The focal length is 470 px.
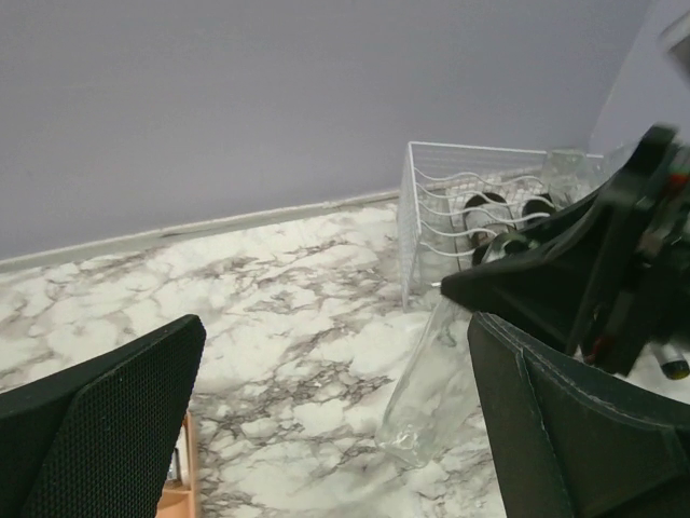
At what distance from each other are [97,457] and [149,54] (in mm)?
593

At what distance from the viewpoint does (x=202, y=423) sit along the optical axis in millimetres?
518

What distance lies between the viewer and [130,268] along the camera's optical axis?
68.1 cm

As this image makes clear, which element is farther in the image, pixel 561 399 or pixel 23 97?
pixel 23 97

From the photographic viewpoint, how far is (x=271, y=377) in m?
0.56

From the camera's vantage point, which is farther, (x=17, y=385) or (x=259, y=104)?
(x=259, y=104)

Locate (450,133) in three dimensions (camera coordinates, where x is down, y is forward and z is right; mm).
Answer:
(-219, 812, 184)

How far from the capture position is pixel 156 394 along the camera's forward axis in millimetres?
114

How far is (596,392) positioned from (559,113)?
91.3cm

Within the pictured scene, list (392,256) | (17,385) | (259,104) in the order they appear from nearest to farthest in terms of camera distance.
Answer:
(17,385), (259,104), (392,256)

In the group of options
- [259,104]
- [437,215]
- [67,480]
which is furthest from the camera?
[437,215]

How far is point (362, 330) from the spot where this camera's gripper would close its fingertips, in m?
0.48

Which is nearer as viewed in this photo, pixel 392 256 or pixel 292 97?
pixel 292 97

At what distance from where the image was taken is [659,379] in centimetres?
58.1

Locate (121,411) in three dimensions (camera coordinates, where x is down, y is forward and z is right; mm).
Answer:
(32, 97, -46)

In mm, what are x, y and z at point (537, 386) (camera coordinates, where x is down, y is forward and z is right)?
(27, 96, 40)

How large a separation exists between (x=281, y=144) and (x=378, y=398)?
0.40 m

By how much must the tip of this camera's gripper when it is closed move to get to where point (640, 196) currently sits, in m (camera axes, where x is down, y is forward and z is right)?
(-0.043, 0.013, 0.108)

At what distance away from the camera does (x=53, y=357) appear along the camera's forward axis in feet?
1.87

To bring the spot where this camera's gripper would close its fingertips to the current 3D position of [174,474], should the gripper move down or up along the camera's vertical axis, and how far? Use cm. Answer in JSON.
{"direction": "down", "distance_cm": 19.1}

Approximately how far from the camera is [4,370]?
55.4 cm

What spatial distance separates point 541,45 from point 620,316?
0.71m

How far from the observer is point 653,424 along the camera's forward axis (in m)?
0.06

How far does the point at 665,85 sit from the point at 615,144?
0.458 ft

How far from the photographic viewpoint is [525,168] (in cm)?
91.6

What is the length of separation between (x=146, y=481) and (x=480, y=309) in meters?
0.19

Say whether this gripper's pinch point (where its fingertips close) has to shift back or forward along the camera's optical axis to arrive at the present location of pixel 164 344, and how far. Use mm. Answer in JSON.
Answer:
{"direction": "back", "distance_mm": 30}
